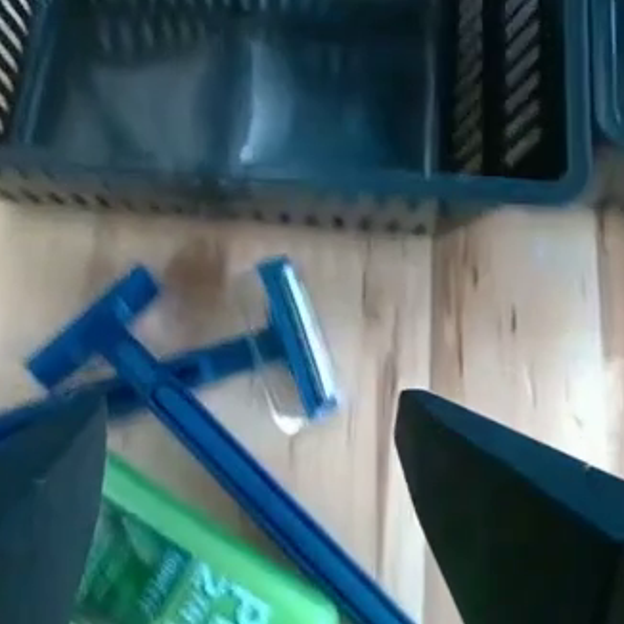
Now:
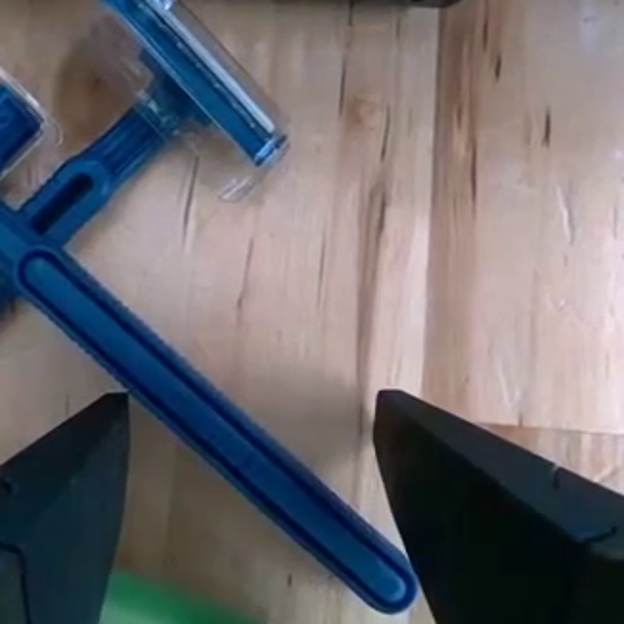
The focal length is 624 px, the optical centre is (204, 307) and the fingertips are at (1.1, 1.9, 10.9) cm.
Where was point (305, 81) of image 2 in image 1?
[336, 285]
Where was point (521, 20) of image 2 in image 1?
[491, 243]
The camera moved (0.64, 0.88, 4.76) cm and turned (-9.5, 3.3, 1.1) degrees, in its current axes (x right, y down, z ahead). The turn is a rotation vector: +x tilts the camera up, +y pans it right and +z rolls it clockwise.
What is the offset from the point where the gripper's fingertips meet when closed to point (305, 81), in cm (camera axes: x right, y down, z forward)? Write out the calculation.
Same point in image 1: (336, 285)
Lens distortion: small
With the camera's turn undone = (336, 285) rotated by (9.5, -3.3, -1.1) degrees = (300, 178)
Disparity in y = 178 - 81 = 97 px
Pixels from centre = 178 - 307 = -129 px
Depth = (focal length × move down - pixels from centre × move ahead) / disparity = (624 × 0.88 - (-129) × 4.76) / 97 = (549.12 - (-614.04)) / 97 = 1163.16 / 97 = 12.0 cm
Right of the camera = (x - centre x) × depth / focal length = (305 - 204) × 12.0 / 624 = 1.9 cm
Down from the camera = (y - centre y) × depth / focal length = (81 - 307) × 12.0 / 624 = -4.3 cm
Offset = (right, down, depth) - fingertips = (1.9, -4.3, 12.0) - (1.1, 1.9, 10.9) = (0.8, -6.2, 1.1) cm
Would closing now pinch that exact spot? no
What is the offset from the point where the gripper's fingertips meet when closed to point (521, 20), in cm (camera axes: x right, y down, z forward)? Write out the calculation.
Same point in image 1: (491, 243)
Lens distortion: small
With the camera's turn undone = (491, 243) rotated by (9.5, -3.3, -1.1) degrees = (454, 133)
Disparity in y = 133 - 20 = 113 px
Pixels from centre = 133 - 307 = -174 px
Depth = (focal length × move down - pixels from centre × move ahead) / disparity = (624 × 0.88 - (-174) × 4.76) / 113 = (549.12 - (-828.24)) / 113 = 1377.36 / 113 = 12.2 cm
Right of the camera = (x - centre x) × depth / focal length = (521 - 204) × 12.2 / 624 = 6.2 cm
Down from the camera = (y - centre y) × depth / focal length = (20 - 307) × 12.2 / 624 = -5.6 cm
Offset = (right, down, depth) - fingertips = (6.2, -5.6, 12.2) - (1.1, 1.9, 10.9) = (5.1, -7.5, 1.3) cm
Would closing now pinch that exact spot? no
